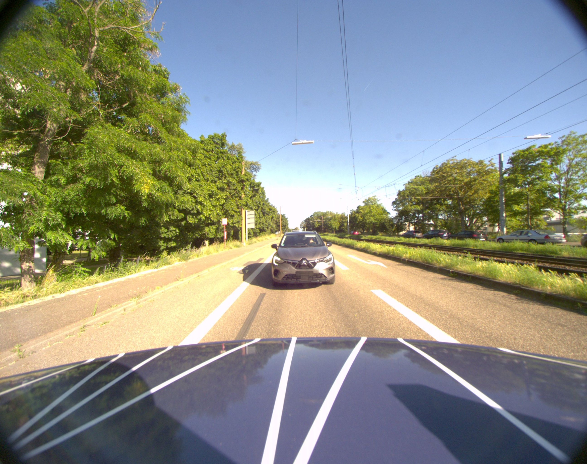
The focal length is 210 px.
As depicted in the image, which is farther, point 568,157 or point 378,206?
point 378,206

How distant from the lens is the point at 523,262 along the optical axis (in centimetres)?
942

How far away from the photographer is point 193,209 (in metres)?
11.4

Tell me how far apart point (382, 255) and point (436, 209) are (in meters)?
39.3

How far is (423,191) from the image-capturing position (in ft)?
138

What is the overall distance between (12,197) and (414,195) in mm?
55071

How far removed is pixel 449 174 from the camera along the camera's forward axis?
32712 mm

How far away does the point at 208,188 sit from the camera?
13633mm

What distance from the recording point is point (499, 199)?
102 ft

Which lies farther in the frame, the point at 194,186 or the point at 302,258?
the point at 194,186

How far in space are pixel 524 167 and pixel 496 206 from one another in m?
6.85

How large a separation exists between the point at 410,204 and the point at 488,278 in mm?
43609

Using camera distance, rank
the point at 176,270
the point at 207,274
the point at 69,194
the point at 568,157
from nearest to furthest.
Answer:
1. the point at 69,194
2. the point at 207,274
3. the point at 176,270
4. the point at 568,157

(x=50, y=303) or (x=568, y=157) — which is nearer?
(x=50, y=303)

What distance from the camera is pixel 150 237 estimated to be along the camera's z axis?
12504 millimetres

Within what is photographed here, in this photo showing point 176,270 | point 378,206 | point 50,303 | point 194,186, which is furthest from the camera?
point 378,206

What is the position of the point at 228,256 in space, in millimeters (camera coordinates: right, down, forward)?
(-4820, 1602, 14943)

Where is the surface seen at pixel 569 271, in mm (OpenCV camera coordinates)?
(9635, 1309, 7219)

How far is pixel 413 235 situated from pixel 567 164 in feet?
60.1

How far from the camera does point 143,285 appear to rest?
22.8ft

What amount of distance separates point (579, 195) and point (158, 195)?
39.9 meters

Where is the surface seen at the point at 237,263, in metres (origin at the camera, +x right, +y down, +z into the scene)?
(-3.31, 1.70, 12.04)

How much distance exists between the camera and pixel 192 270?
940cm
